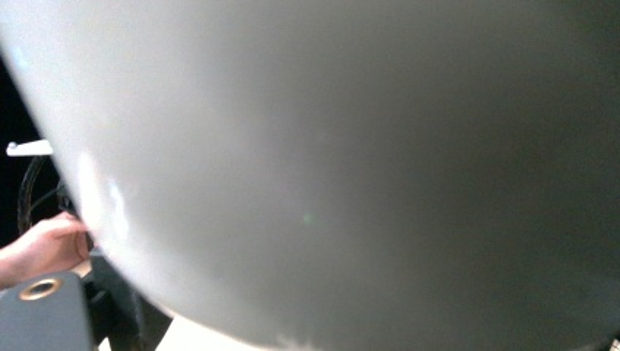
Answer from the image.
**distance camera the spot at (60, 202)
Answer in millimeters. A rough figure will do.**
354 mm

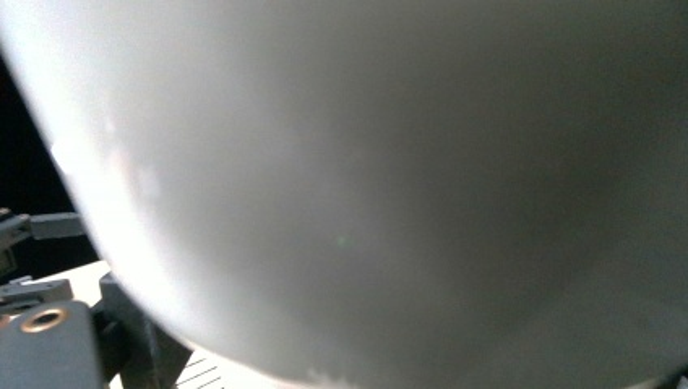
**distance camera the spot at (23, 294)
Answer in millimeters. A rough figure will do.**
274 mm

